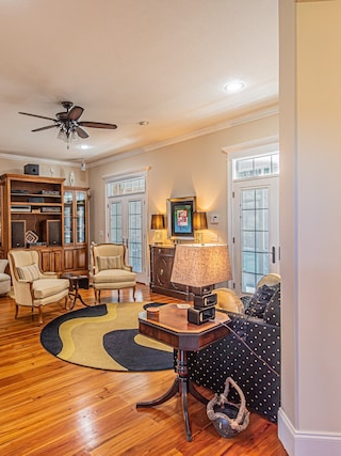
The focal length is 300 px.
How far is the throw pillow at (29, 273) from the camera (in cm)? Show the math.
Edges: (18, 275), (40, 271)
Actual span ≈ 34.8 cm
Apparent span = √((40 − 18)² + (275 − 271)²) = 22 px
Distance = focal length × actual span ÷ apparent span = 300 × 34.8 ÷ 22 = 474.5 cm
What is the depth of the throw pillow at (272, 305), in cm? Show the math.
Edges: (279, 283), (279, 327)
Actual span ≈ 29.2 cm
Apparent span = 327 − 283 = 44 px
Distance = focal length × actual span ÷ apparent span = 300 × 29.2 ÷ 44 = 199.1 cm
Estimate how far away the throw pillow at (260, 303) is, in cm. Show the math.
Edges: (277, 283), (256, 318)
Actual span ≈ 31.2 cm
Apparent span = √((277 − 256)² + (318 − 283)²) = 41 px
Distance = focal length × actual span ÷ apparent span = 300 × 31.2 ÷ 41 = 228.3 cm
